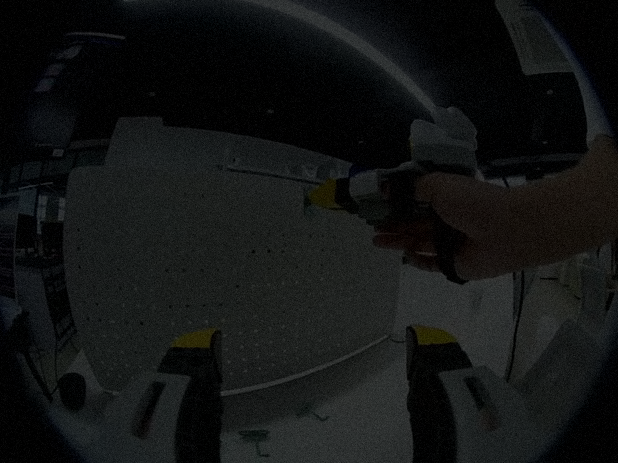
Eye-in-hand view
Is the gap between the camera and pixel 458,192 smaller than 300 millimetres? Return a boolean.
True
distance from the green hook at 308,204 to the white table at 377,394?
343 millimetres.
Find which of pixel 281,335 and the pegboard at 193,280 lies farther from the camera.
Pixel 281,335.
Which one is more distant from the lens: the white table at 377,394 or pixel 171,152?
Pixel 171,152.
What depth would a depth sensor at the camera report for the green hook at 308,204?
244 millimetres.
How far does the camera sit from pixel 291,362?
327 millimetres.
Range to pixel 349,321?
408 millimetres.
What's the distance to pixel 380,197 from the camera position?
166 millimetres.
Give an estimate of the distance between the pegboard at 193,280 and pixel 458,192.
309 millimetres.
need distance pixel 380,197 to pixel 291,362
328 millimetres.
